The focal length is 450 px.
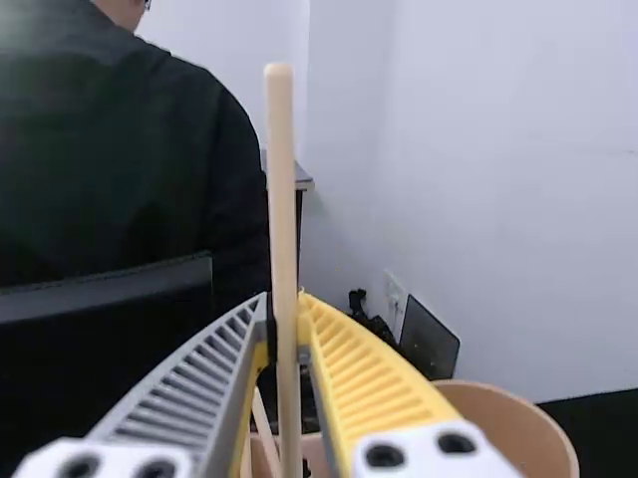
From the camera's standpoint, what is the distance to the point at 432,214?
42.35 inches

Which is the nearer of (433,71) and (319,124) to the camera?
(433,71)

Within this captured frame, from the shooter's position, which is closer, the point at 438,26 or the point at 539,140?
the point at 539,140

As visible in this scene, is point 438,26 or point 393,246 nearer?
point 438,26

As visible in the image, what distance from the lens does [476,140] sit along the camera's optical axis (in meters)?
0.912

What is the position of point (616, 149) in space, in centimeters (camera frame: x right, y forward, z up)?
(43.3, 65.6, 13.0)

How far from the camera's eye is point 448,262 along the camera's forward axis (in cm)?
104.2

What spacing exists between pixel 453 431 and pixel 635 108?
0.724 m

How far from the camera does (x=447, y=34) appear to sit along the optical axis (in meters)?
0.960

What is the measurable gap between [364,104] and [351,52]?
15.0cm

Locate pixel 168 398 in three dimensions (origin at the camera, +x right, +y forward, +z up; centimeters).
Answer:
(-2.9, 8.9, -3.1)

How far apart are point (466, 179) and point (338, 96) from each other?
1.820ft

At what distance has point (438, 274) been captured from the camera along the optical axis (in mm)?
1080

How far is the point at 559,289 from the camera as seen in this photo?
768mm

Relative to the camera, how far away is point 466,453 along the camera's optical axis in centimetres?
7.4

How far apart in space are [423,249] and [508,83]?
1.443ft

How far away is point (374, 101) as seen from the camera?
1.250m
